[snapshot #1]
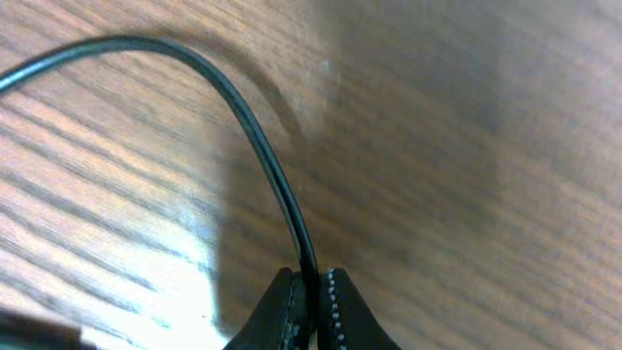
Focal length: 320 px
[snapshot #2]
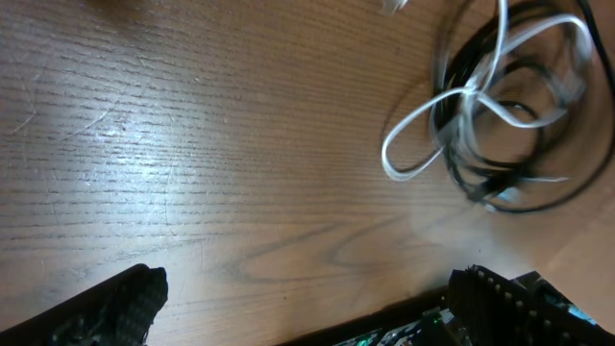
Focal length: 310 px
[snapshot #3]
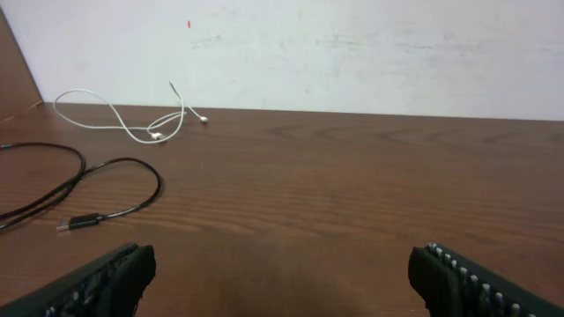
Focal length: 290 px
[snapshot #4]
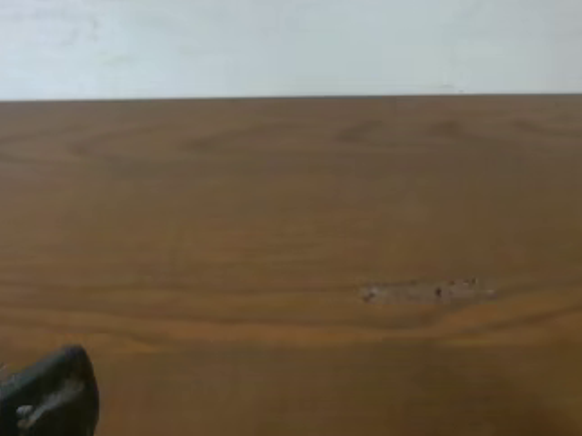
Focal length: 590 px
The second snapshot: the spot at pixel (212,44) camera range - 138mm.
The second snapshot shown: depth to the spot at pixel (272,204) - 217mm.
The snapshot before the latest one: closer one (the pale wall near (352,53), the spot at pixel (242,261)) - The spot at pixel (242,261).
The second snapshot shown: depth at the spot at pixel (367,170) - 242mm.
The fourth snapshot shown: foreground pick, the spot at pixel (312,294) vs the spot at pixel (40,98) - The spot at pixel (312,294).
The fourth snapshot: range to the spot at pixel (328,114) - 573mm.
